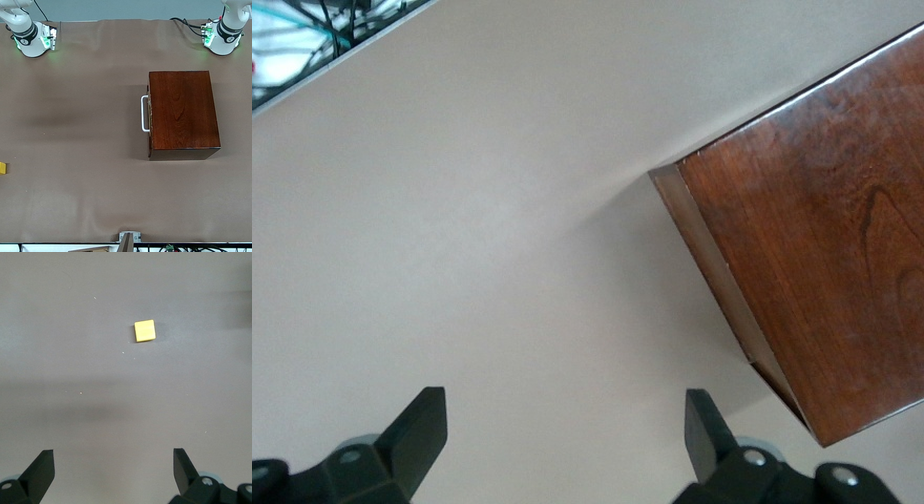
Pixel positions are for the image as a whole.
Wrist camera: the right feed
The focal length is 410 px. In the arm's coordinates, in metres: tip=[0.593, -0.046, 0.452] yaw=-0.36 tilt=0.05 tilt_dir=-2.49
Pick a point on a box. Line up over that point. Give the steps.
Box: pixel (820, 232)
Spot straight below the gripper: (593, 256)
Error right in the image ≈ 0.229 m
Error up in the image ≈ 0.049 m
Image right, in the arm's axes = (cos(yaw), sin(yaw)) = (cos(-0.36), sin(-0.36)) = (0.936, -0.352)
Image up, in the arm's axes = (-sin(yaw), cos(yaw)) = (0.352, 0.936)
Move = error right × image right + error up × image up = 0.229 × (0.936, -0.352) + 0.049 × (0.352, 0.936) = (0.232, -0.035) m
New position = tip + move = (0.593, -0.046) + (0.232, -0.035) = (0.825, -0.081) m
Length of the move = √(0.232² + (-0.035)²) = 0.235 m
Lined up to begin with (within 0.02 m)? 0.235 ≥ 0.02, so no
